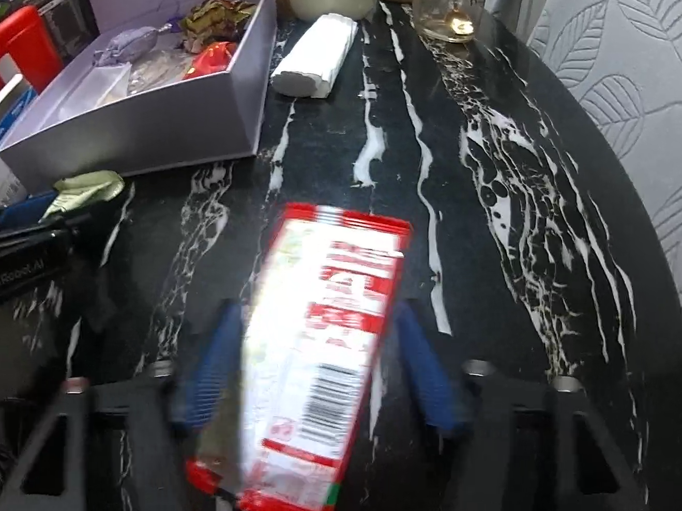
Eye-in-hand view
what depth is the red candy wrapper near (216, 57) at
around 21.6 centimetres
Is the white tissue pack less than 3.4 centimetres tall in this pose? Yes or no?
yes
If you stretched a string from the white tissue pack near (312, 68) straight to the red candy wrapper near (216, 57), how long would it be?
around 7.8 centimetres
